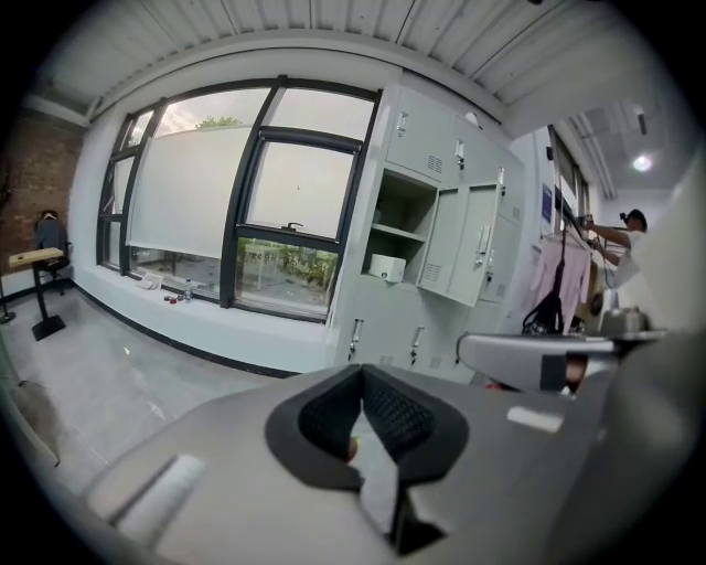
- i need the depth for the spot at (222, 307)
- approx. 47.0 inches
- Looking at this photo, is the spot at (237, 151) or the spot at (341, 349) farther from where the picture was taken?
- the spot at (237, 151)
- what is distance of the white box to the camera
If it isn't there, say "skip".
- approx. 24.4 inches
